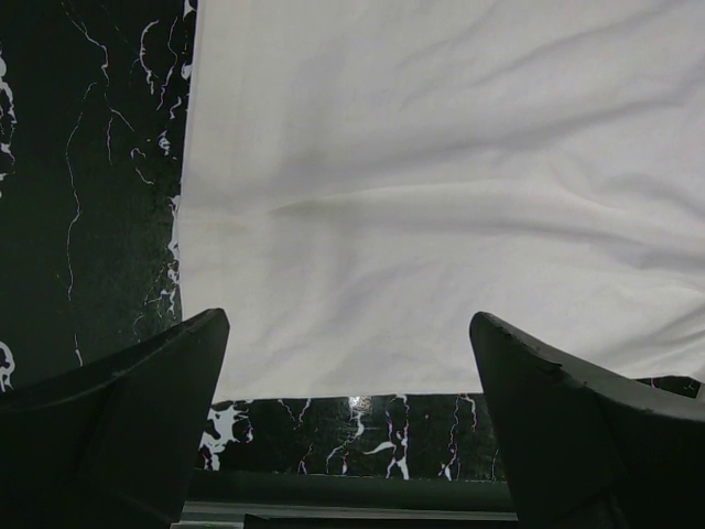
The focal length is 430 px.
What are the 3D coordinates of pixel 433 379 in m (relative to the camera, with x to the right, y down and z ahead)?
(0.057, 0.079, 0.306)

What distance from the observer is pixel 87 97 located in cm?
24.6

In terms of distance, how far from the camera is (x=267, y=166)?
0.870ft

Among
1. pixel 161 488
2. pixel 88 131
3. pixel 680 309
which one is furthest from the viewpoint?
pixel 680 309

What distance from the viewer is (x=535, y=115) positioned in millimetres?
278

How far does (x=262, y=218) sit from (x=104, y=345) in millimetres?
131

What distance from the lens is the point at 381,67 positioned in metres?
0.262

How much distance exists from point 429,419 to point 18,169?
30.9 cm

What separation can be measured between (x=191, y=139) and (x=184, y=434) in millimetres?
196

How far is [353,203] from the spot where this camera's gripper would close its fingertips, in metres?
0.141

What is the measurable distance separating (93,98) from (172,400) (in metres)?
0.221

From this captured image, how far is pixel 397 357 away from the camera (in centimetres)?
29.9

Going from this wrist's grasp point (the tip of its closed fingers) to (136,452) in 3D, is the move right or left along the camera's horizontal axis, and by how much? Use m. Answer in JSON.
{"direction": "left", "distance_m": 0.043}

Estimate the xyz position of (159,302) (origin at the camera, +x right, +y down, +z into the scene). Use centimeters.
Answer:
(-12.5, 2.2, 27.3)

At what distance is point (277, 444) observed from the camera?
30.2 cm

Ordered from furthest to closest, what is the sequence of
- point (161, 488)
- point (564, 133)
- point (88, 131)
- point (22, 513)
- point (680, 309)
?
1. point (680, 309)
2. point (564, 133)
3. point (88, 131)
4. point (161, 488)
5. point (22, 513)

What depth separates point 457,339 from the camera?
0.302 metres

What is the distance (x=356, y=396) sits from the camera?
0.302m

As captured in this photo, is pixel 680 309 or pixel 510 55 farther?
pixel 680 309

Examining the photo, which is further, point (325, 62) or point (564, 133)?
point (564, 133)

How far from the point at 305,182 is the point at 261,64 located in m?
0.073

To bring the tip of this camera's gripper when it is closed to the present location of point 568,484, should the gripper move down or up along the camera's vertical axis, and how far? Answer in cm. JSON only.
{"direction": "down", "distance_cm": 2.3}

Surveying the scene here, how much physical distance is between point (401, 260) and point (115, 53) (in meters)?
0.210

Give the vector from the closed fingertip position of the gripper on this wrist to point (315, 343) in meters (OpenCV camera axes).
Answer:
(-0.024, 0.031, 0.141)

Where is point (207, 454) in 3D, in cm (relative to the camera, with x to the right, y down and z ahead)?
(-10.2, 12.9, 29.7)

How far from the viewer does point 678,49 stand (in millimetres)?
281

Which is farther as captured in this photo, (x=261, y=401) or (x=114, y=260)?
(x=261, y=401)
